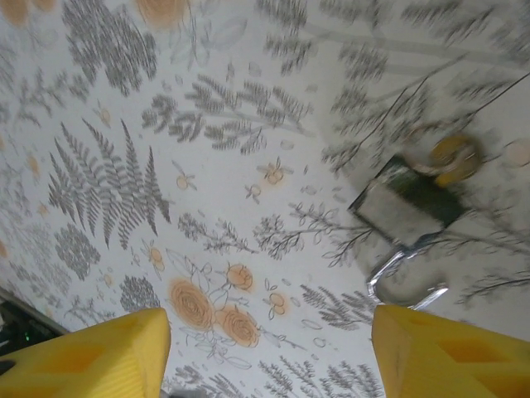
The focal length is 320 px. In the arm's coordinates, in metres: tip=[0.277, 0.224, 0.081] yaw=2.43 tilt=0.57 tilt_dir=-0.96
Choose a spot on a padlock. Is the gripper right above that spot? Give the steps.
Padlock: at (403, 203)
Spot straight below the gripper: (347, 237)
Error right in the picture ≈ 0.024 m
Error up in the picture ≈ 0.024 m
Picture right, in the arm's axes = (cos(yaw), sin(yaw)) = (cos(2.43), sin(2.43)) = (-0.757, 0.653)
Picture up, in the arm's axes = (-sin(yaw), cos(yaw)) = (-0.653, -0.757)
Move = error right × picture right + error up × picture up = 0.024 × (-0.757, 0.653) + 0.024 × (-0.653, -0.757) = (-0.034, -0.002) m
New position = tip + move = (0.277, 0.224) + (-0.034, -0.002) = (0.243, 0.222) m
Length of the move = √((-0.034)² + (-0.002)²) = 0.034 m
Lined up (within 0.02 m)? 0.034 ≥ 0.02, so no
